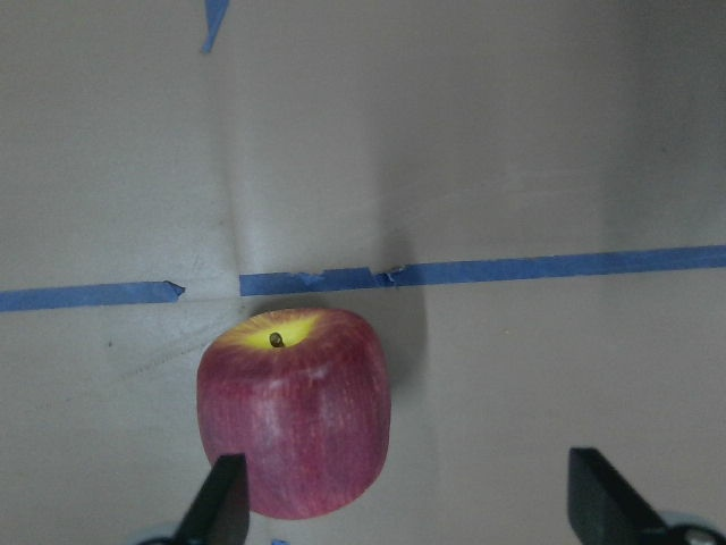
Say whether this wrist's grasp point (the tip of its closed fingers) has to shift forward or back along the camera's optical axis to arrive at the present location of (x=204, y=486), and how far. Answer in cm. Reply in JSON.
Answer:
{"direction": "back", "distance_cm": 3.3}

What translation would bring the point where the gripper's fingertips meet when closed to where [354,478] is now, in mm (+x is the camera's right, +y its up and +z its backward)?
(-16, -16, -30)

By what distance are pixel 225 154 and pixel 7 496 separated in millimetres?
207

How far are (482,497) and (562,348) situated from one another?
8.5 cm

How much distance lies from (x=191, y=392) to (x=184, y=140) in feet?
0.377

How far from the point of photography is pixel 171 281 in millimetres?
235

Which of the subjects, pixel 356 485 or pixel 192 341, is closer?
pixel 356 485

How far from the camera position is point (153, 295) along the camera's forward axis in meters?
0.237

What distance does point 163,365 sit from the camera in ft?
0.804

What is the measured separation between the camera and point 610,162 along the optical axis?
0.220 meters

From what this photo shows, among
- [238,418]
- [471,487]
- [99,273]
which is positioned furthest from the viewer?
[471,487]

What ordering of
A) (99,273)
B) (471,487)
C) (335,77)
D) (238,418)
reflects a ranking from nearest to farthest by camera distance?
(238,418) < (335,77) < (99,273) < (471,487)

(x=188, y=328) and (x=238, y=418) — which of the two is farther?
(x=188, y=328)

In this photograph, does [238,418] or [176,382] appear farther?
[176,382]

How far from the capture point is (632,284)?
0.232m

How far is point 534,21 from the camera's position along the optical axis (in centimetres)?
20.7

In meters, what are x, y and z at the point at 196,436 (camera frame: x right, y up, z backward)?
(-0.081, -0.078, -0.253)

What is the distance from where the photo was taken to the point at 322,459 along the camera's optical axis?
0.596ft

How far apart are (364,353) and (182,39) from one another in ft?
0.474

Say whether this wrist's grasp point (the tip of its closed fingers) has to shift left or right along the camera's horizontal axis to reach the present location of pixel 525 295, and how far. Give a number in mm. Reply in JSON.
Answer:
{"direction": "right", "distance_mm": 59}

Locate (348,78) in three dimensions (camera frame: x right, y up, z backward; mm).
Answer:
(-6, 79, -213)

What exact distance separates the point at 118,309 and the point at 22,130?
0.085m

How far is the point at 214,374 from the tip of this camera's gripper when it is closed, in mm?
73

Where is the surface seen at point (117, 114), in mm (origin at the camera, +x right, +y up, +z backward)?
(-103, 67, -219)

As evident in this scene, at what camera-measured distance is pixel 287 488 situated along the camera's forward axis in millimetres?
183

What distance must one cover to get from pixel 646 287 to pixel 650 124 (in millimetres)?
70

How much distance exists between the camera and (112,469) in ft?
0.847
